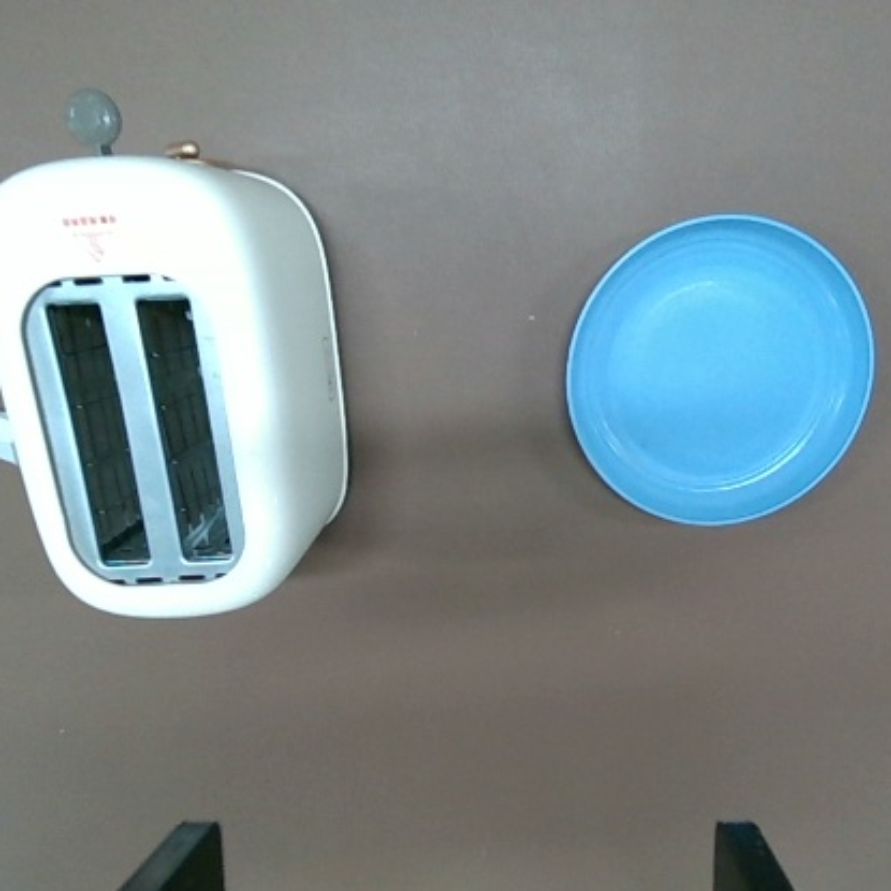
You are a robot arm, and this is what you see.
I need to know whether the blue plate near (720, 374) is too wide for fingers that open to 0.48 m. Is it?
Options: Yes | No
Answer: No
Toward the blue plate near (720, 374): must the toaster shift left or right in the frame?
Options: right | left
Answer: right
Seen from the camera, does the toaster have to move closer or farther to get over to the blue plate near (720, 374)?
Options: closer | farther
Answer: farther
